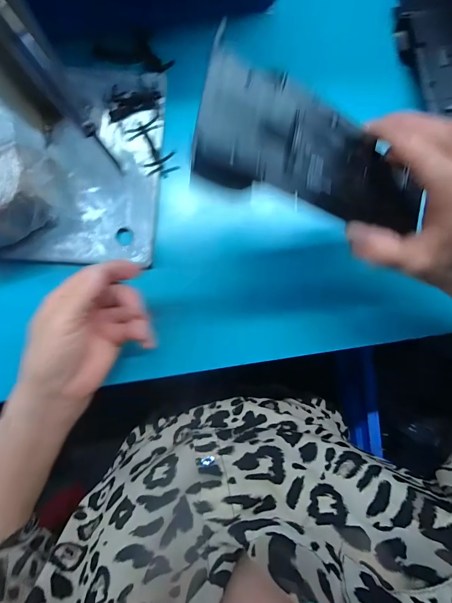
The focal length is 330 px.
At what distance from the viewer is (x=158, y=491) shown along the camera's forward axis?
0.283 metres

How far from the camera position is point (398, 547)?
0.212 meters

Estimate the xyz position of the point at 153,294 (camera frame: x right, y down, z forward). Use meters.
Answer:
(-0.079, -0.008, 0.354)

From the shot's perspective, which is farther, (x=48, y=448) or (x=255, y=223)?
(x=255, y=223)

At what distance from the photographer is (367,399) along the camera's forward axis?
2.090 feet

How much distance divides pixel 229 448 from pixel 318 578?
143 mm

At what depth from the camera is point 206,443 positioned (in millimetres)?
323

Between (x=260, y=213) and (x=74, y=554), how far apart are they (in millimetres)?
354

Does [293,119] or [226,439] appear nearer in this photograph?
[293,119]

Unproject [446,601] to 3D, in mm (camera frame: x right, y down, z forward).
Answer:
(120, 163, 178)

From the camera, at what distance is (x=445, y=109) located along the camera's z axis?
1.044 ft

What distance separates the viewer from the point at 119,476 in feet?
1.057

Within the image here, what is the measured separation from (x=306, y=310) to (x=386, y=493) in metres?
0.175

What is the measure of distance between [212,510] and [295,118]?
28.4 centimetres

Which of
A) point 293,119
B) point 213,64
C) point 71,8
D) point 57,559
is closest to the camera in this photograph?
point 213,64

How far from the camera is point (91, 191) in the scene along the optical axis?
330 millimetres

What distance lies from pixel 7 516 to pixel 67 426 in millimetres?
93

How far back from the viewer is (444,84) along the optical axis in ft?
1.072

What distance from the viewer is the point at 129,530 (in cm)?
25.5

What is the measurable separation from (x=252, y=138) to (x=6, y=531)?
371 mm

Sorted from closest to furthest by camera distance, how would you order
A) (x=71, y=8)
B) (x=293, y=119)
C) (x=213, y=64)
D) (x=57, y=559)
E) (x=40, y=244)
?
(x=213, y=64), (x=293, y=119), (x=57, y=559), (x=40, y=244), (x=71, y=8)

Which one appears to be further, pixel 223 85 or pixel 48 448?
pixel 48 448

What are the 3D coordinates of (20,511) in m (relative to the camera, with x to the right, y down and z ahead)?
(-0.182, 0.186, 0.289)
